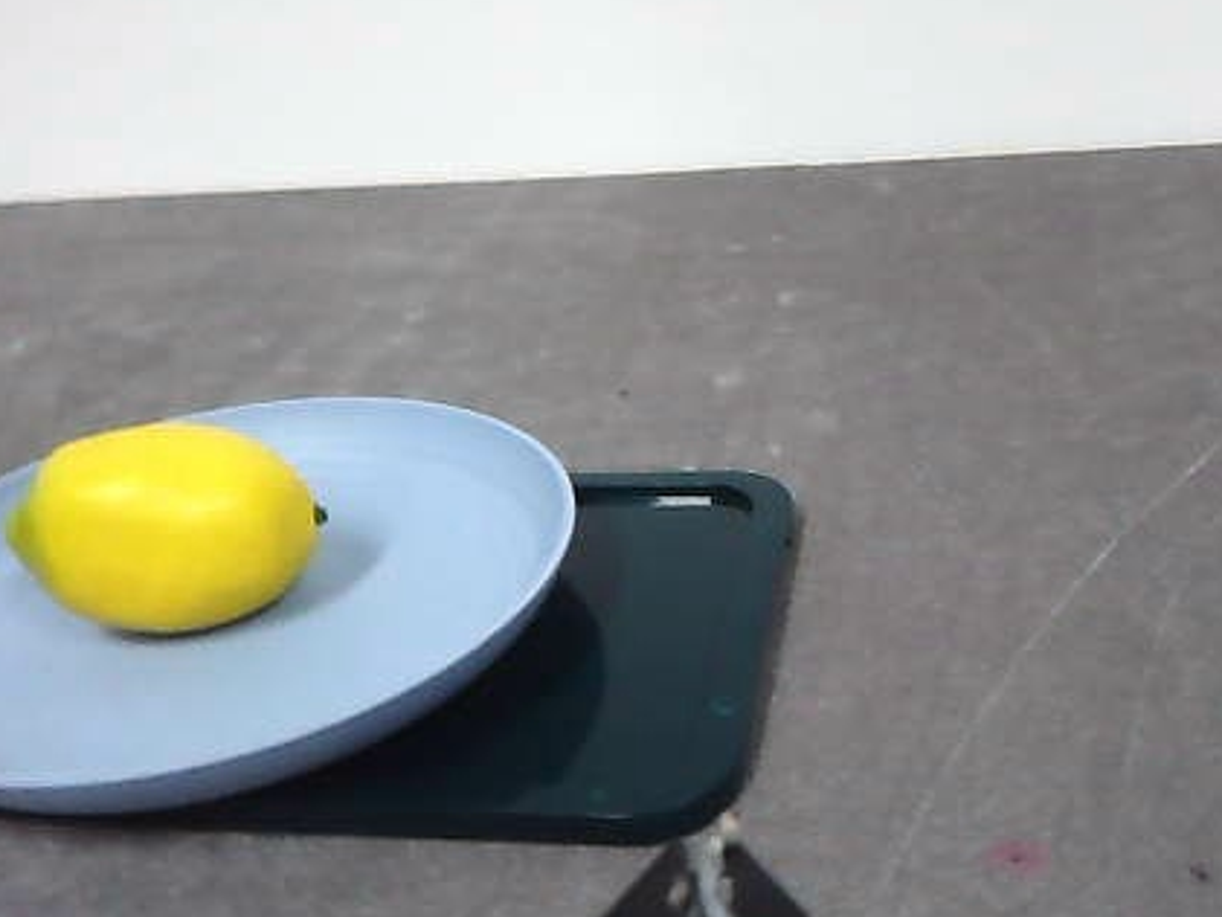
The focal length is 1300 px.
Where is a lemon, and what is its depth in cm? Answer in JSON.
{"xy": [161, 526], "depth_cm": 34.0}
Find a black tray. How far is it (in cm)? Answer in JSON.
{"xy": [611, 729], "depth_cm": 32.9}
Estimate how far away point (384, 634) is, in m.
0.360
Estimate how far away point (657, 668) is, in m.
0.349
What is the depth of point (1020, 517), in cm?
40.5
